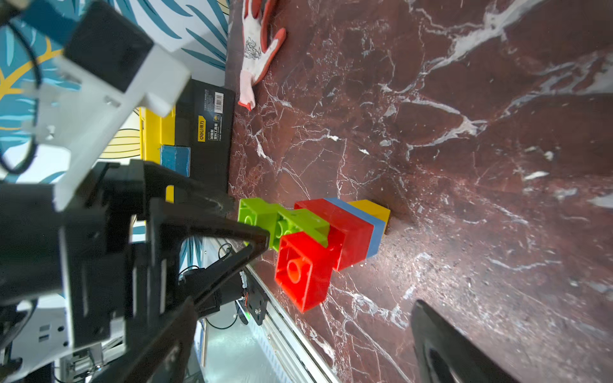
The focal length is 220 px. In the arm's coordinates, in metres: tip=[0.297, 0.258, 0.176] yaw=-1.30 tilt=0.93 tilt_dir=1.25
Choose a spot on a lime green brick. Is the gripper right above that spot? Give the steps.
Lime green brick: at (262, 214)
Going straight down, the gripper lands at: (433, 245)
Offset right in the picture: about -0.075 m
Offset up in the picture: about 0.031 m
Picture right, in the arm's axes = (cos(yaw), sin(yaw)) = (cos(-1.30), sin(-1.30)) = (0.267, -0.964)
Picture up, in the arm's axes = (-sin(yaw), cos(yaw)) = (0.964, 0.267)
Move = offset right * picture right + offset up * picture up = -0.075 * (0.267, -0.964) + 0.031 * (0.964, 0.267) = (0.010, 0.081) m
Goal = tip + move = (0.297, 0.258) + (0.010, 0.081) = (0.307, 0.339) m
Distance to move = sqrt(0.010^2 + 0.081^2) = 0.082 m
Lined up (within 0.02 m)? 0.082 >= 0.02, so no
